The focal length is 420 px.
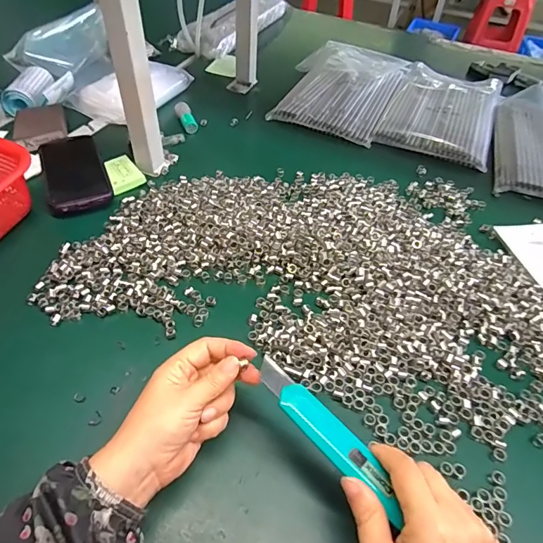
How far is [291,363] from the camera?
1.342 ft

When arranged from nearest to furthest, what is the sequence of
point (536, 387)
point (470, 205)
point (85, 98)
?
1. point (536, 387)
2. point (470, 205)
3. point (85, 98)

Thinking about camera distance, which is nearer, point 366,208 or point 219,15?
point 366,208

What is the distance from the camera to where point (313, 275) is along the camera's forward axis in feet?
1.603

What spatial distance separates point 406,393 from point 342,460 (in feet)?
0.434

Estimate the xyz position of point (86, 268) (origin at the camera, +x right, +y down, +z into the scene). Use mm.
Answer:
(-208, -4, 480)

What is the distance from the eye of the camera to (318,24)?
114.5 centimetres

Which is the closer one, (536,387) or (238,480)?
(238,480)

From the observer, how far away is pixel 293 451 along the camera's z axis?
354 millimetres

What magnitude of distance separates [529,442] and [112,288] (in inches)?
17.13

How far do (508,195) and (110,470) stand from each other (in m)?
0.635

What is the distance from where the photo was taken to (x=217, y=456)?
35.0 cm

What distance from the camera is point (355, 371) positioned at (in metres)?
0.407

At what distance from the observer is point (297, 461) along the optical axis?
1.149 ft

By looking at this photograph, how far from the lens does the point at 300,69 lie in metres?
0.907

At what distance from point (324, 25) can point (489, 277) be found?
94.4cm

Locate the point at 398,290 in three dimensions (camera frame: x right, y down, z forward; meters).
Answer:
(0.139, 0.020, 0.466)

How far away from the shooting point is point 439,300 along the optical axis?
462 mm

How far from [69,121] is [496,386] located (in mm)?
746

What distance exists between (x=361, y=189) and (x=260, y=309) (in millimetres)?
267

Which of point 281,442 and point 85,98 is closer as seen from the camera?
point 281,442

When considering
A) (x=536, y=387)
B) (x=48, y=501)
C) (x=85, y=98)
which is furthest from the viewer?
(x=85, y=98)

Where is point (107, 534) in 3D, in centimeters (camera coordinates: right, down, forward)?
(-10.3, 16.5, 26.7)
